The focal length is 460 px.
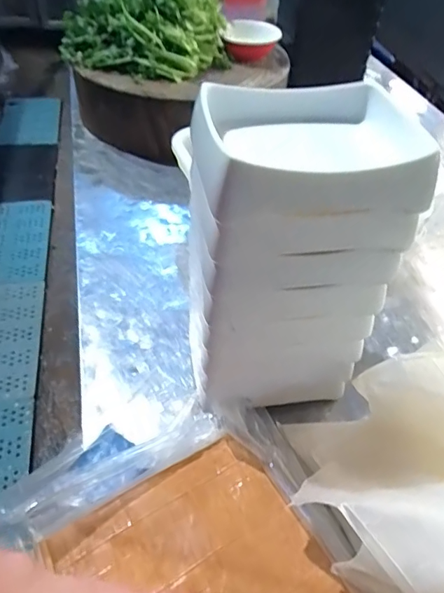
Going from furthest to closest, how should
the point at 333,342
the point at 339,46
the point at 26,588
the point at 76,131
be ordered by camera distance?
the point at 339,46, the point at 76,131, the point at 333,342, the point at 26,588

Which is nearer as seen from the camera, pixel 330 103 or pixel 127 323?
pixel 330 103

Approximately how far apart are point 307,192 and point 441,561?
0.253 m

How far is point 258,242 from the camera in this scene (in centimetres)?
31.3

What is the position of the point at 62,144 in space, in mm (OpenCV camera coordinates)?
(-770, -733, 2207)

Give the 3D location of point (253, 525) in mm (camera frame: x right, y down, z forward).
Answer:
(27, 199, 397)

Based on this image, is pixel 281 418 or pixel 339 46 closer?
pixel 281 418

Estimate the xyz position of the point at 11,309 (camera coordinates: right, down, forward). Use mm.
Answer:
(-703, 43, 1525)

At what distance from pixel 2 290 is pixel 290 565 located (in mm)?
1455

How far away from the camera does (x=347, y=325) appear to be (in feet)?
1.308

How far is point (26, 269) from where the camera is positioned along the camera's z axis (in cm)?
165.1

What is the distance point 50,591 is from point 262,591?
0.164m

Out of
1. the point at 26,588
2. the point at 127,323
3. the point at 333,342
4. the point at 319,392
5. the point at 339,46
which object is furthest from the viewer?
the point at 339,46

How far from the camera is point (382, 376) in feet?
1.391

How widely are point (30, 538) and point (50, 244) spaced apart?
1499mm

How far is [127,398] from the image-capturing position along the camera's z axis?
0.478 meters

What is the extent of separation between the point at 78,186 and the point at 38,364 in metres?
0.831

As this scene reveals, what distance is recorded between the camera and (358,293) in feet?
1.219

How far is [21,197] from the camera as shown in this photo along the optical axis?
6.430ft

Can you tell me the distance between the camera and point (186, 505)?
0.404 metres

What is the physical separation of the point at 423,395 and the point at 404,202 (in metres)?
0.175

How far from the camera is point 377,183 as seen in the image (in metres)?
0.292

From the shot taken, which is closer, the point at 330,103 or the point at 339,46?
the point at 330,103
